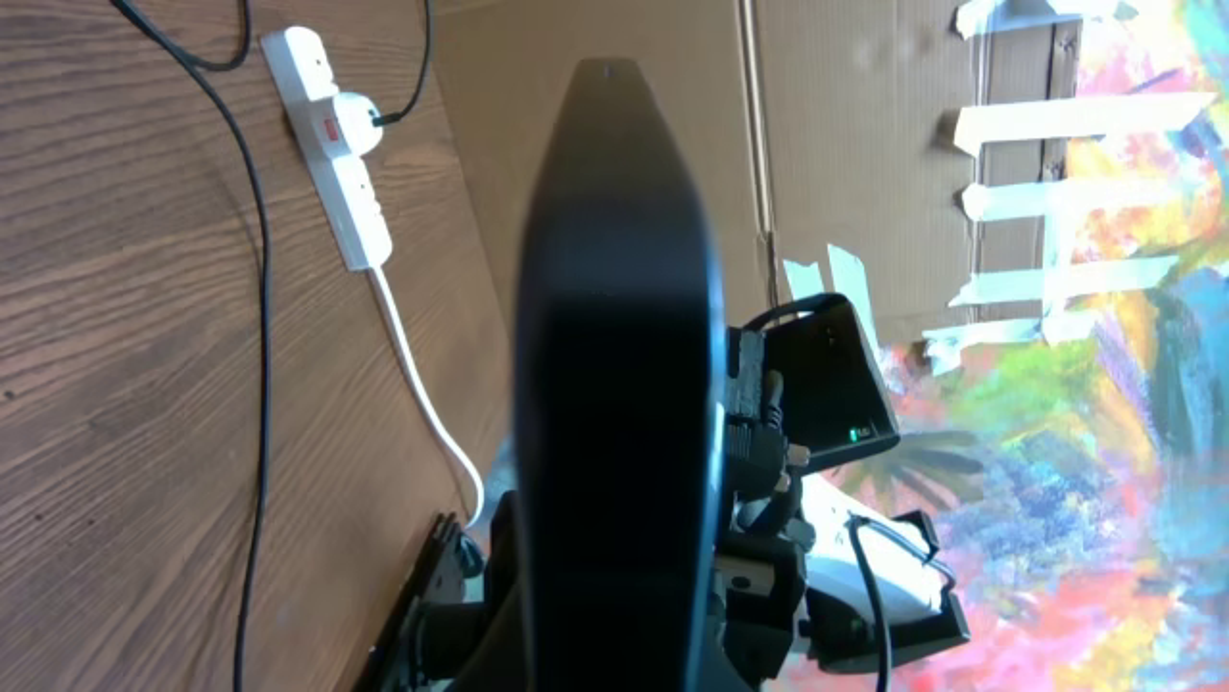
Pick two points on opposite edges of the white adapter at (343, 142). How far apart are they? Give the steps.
Physical size: about 6.6 cm
Endpoints: (305, 157), (379, 129)
Apparent size = sqrt((379 - 305)^2 + (157 - 129)^2) = 79 px
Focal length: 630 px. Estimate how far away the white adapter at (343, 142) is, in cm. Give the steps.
Distance = focal length * physical size / apparent size = 630 * 6.6 / 79 = 52.6 cm
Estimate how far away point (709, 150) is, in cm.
88.8
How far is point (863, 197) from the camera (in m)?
0.909
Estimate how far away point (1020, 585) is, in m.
1.230
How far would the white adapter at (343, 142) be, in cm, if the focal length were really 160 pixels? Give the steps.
Distance = focal length * physical size / apparent size = 160 * 6.6 / 79 = 13.4 cm
